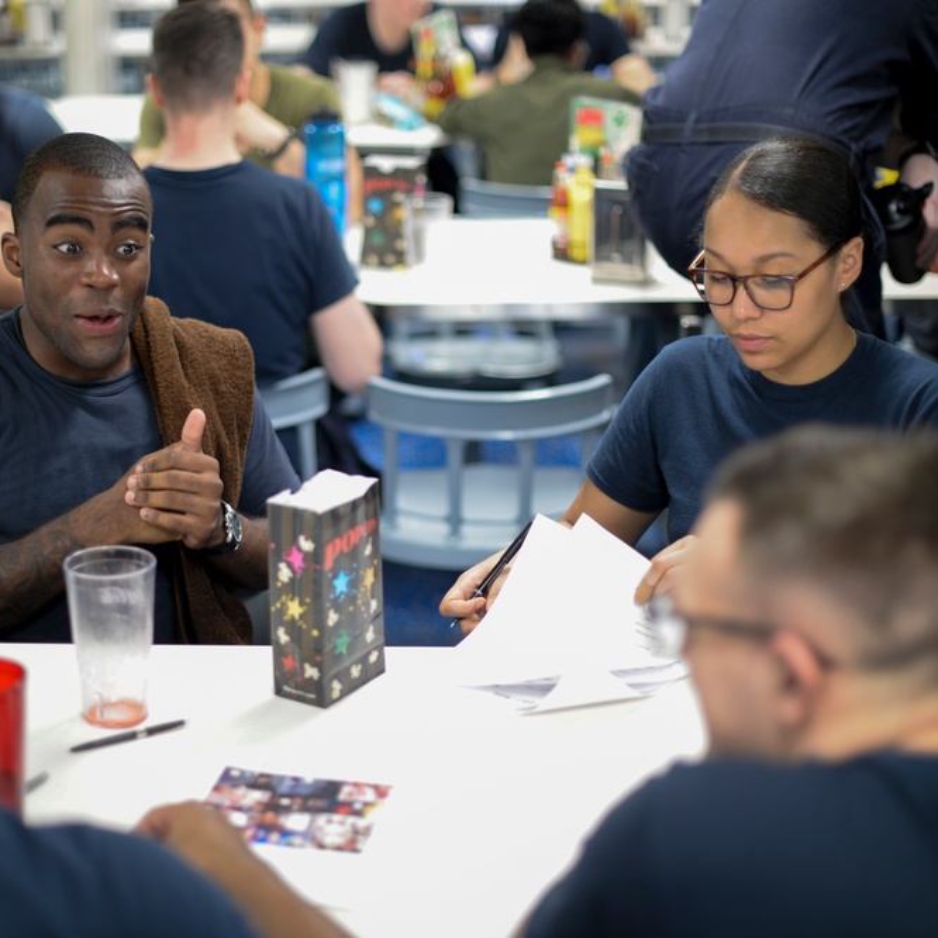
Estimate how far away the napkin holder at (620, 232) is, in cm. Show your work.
Endpoints: (622, 181), (618, 283)
Real size ~ 26.2 cm
Size in the image = sqrt((622 - 618)**2 + (283 - 181)**2) = 102 px
Focal length ~ 1470 px
Depth = focal length * real size / size in the image = 1470 * 26.2 / 102 = 377.6 cm
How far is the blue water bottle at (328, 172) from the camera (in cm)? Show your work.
Endpoints: (334, 113), (341, 234)
Real size ~ 34.7 cm
Size in the image = sqrt((341 - 334)**2 + (234 - 113)**2) = 121 px
Depth = focal length * real size / size in the image = 1470 * 34.7 / 121 = 421.6 cm
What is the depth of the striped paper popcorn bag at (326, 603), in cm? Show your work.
Endpoints: (321, 471), (329, 706)
Real size ~ 26.5 cm
Size in the image = sqrt((329 - 321)**2 + (706 - 471)**2) = 235 px
Depth = focal length * real size / size in the image = 1470 * 26.5 / 235 = 165.8 cm
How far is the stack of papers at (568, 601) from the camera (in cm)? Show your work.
Endpoints: (453, 670), (685, 670)
Real size ~ 28.0 cm
Size in the image = 685 - 453 = 232 px
Depth = focal length * real size / size in the image = 1470 * 28.0 / 232 = 177.4 cm
